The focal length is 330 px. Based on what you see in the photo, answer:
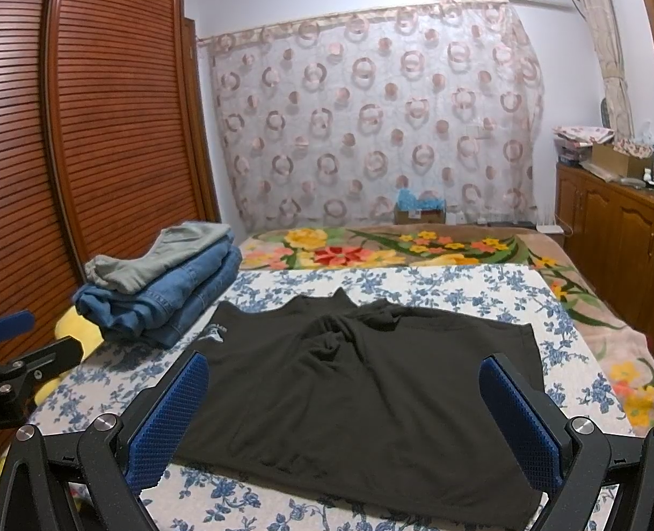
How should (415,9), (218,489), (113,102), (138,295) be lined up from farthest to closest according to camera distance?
(415,9) > (113,102) > (138,295) > (218,489)

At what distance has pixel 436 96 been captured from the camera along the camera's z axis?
6.008 ft

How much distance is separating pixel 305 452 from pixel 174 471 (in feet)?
0.411

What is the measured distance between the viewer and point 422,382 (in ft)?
0.985

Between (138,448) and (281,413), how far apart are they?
24.3 cm

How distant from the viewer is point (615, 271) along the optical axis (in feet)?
3.852

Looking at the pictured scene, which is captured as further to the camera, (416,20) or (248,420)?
(416,20)

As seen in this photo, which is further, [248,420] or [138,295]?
[138,295]

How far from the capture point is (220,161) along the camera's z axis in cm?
232.0

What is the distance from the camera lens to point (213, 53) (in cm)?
198.4

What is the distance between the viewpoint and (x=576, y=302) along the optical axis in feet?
2.522

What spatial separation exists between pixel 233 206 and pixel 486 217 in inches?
72.65

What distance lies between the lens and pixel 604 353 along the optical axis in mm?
557

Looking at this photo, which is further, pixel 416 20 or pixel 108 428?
pixel 416 20

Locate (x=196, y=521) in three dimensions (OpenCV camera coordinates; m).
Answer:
(-0.106, 0.201, 0.188)

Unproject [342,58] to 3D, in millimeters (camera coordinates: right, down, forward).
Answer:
(89, -1346, 1860)

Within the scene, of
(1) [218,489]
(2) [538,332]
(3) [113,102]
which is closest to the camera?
(1) [218,489]

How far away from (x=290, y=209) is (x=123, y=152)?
1.489m

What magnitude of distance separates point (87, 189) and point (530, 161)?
2.339 metres

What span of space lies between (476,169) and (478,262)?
3.586 feet

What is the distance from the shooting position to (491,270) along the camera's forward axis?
491 millimetres

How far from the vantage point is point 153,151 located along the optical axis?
43.50 inches

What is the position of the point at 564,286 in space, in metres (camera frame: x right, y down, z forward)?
(0.754, 0.073, 0.858)
